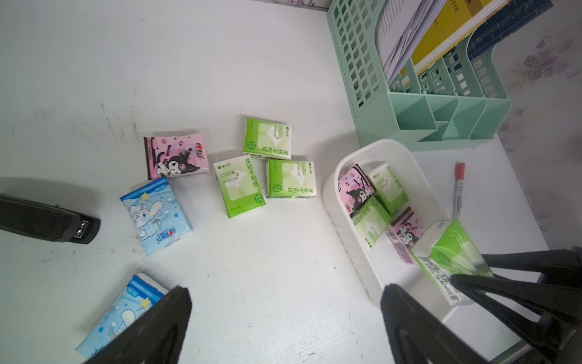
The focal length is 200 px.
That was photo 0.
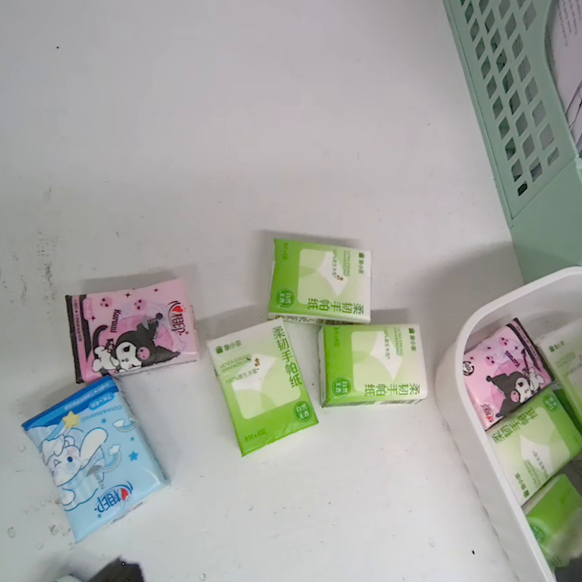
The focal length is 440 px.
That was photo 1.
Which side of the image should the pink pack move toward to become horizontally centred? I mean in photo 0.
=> right
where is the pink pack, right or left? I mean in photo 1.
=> left
